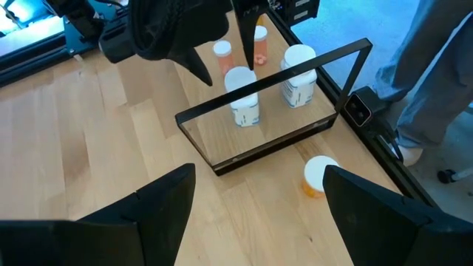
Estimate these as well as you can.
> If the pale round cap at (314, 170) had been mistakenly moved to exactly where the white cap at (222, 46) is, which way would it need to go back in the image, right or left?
Right.
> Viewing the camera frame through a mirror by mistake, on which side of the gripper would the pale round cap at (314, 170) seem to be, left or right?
Left.
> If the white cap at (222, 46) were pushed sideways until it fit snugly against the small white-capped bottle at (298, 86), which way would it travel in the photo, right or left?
Right.
